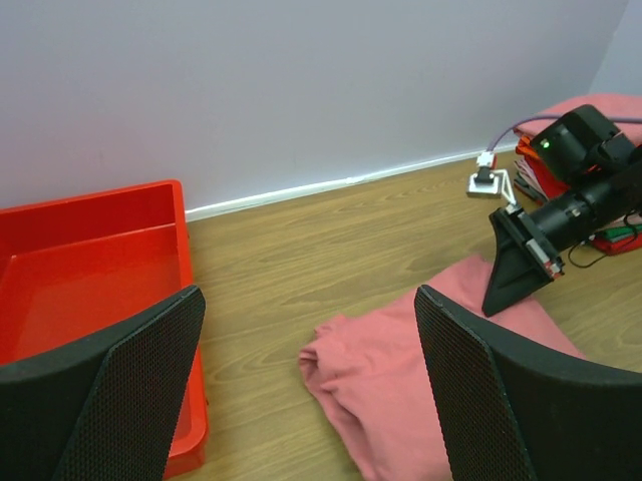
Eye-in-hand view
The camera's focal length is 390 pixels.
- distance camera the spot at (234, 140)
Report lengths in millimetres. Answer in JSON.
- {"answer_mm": 651}
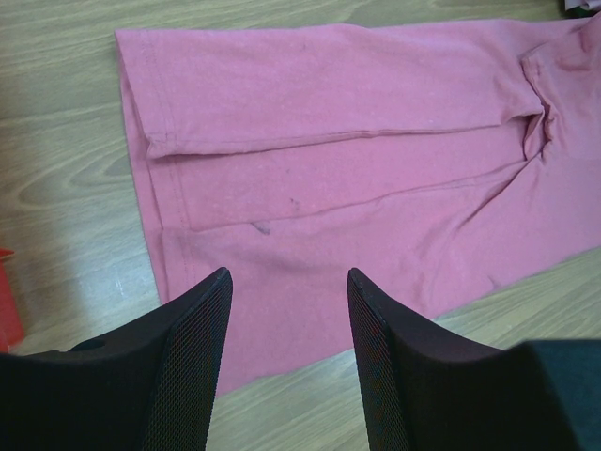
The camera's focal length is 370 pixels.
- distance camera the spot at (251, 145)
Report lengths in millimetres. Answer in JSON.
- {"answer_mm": 290}
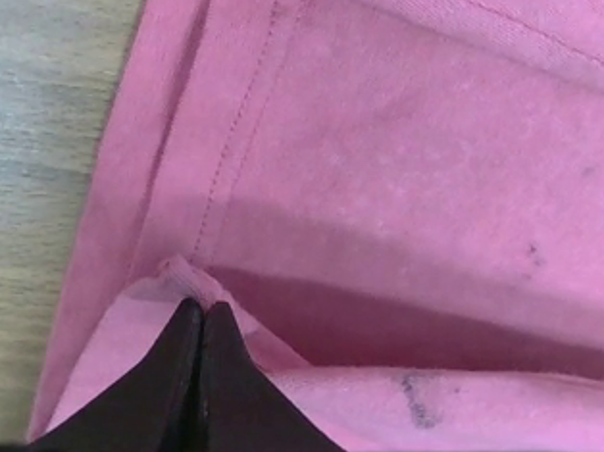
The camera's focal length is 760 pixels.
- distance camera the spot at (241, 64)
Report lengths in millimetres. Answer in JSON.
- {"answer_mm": 164}
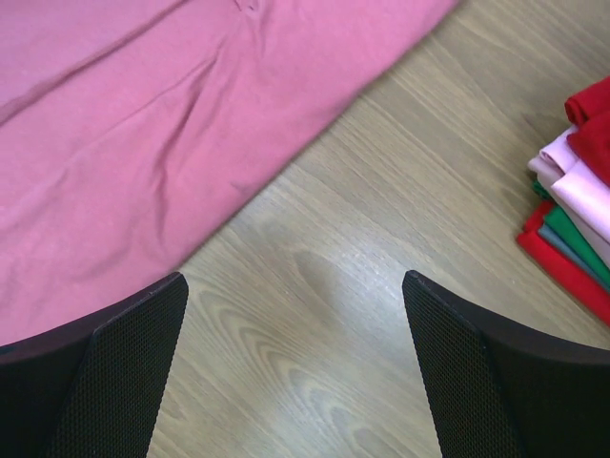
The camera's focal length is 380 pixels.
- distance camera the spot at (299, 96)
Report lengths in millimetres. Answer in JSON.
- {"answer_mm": 284}
